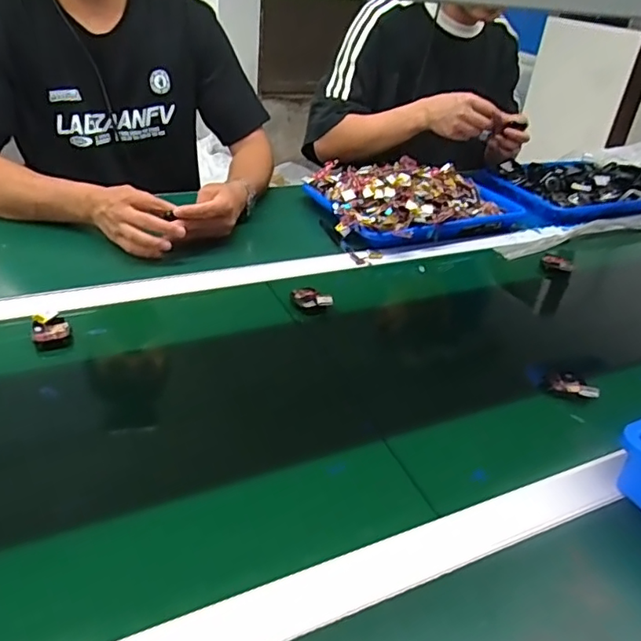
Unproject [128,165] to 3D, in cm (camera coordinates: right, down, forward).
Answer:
(-34.6, -28.0, 100.8)

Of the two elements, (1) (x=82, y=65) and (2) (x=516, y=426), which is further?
(1) (x=82, y=65)

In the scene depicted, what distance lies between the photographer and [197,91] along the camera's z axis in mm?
988

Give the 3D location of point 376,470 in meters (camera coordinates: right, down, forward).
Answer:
(0.050, 0.133, 0.494)

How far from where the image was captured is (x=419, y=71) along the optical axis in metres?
1.143

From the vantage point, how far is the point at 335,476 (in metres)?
0.480

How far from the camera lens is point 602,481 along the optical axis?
1.618ft

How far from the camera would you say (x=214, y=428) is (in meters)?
1.501

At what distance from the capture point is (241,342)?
147.3 centimetres

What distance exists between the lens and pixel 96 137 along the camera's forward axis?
3.125 ft

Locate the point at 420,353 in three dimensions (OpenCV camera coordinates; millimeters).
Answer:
(281, 92, 1571)

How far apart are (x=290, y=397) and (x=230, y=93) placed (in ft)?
2.624

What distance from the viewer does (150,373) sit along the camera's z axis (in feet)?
4.070

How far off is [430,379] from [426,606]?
47.95 inches

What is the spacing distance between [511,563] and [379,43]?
994mm

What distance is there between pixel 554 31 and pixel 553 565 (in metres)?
2.245

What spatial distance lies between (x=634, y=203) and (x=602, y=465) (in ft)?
2.490

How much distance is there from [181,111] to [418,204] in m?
0.460

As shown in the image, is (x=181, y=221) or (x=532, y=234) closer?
(x=181, y=221)

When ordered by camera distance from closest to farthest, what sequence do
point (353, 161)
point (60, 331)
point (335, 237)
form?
point (60, 331)
point (335, 237)
point (353, 161)

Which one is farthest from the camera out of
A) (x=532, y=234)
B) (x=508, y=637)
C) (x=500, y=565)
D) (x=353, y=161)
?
(x=353, y=161)

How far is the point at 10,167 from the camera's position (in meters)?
0.788

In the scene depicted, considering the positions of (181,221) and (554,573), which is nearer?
(554,573)
